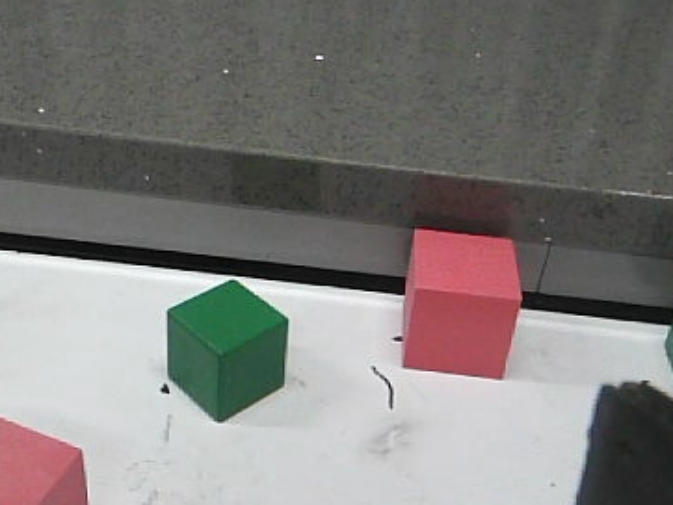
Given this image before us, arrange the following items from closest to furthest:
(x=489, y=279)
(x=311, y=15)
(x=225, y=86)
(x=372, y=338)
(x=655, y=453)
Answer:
(x=655, y=453) < (x=489, y=279) < (x=372, y=338) < (x=225, y=86) < (x=311, y=15)

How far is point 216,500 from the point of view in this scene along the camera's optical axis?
1.484 feet

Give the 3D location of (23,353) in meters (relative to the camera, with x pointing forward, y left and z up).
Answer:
(0.525, 0.181, -0.058)

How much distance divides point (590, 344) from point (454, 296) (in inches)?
4.70

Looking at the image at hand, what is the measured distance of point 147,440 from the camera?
1.573 feet

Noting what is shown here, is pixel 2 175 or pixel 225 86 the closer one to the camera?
pixel 2 175

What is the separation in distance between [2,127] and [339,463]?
28.8 centimetres

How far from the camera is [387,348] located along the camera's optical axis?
55.7 centimetres

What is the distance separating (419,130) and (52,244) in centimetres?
25.5

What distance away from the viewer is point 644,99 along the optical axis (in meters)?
0.654

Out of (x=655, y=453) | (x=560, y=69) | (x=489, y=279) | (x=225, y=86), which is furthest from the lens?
(x=560, y=69)

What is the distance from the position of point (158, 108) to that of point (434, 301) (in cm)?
22.0

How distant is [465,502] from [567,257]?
0.609 ft

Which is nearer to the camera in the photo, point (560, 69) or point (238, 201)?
point (238, 201)

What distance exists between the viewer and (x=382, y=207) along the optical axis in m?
0.564

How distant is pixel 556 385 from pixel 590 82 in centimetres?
24.6

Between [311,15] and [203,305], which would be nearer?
[203,305]

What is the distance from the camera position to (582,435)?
1.680 ft

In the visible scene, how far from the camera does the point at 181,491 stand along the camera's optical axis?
1.491 feet

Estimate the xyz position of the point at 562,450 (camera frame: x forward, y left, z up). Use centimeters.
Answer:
(50.1, -12.1, -10.6)

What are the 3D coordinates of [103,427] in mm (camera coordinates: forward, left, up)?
(484, 124, -93)

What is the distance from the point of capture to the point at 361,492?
464 millimetres

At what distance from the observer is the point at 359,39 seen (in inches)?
27.64
